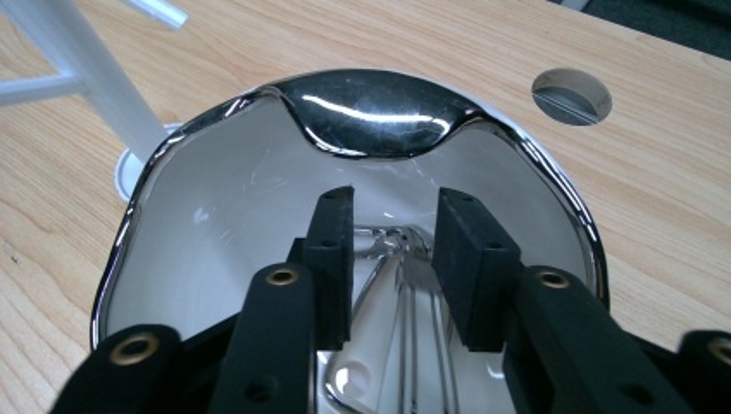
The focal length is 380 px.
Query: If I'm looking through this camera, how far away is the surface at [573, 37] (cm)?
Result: Around 27 cm.
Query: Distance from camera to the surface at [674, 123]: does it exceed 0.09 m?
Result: yes
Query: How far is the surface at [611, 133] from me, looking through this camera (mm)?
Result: I'd say 228 mm.
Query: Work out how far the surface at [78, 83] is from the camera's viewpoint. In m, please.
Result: Roughly 0.14 m.
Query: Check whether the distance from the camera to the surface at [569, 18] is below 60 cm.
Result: yes
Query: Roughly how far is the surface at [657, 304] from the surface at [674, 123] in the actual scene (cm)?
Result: About 12 cm apart.
